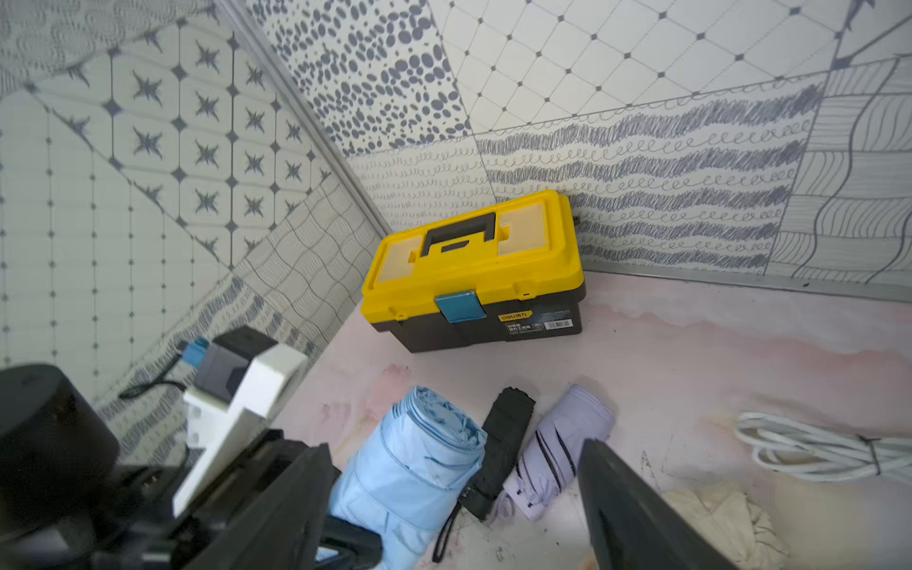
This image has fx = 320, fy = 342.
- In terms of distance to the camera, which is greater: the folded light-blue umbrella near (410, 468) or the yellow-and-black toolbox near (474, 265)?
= yellow-and-black toolbox
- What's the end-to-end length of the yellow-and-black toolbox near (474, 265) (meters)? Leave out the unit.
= 0.342
